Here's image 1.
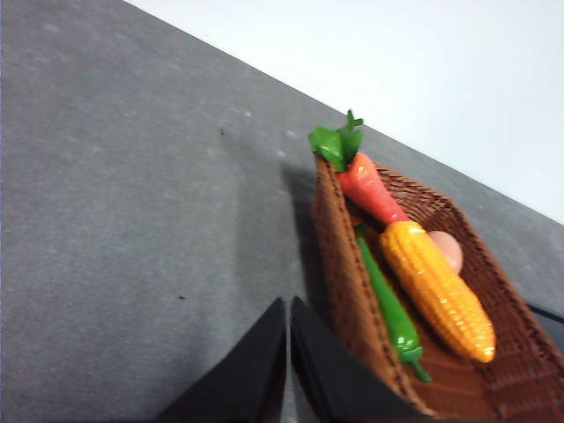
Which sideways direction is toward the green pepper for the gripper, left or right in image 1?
Right

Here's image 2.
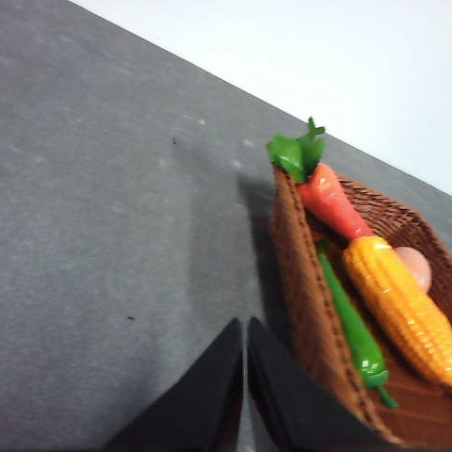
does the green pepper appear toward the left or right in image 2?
Right

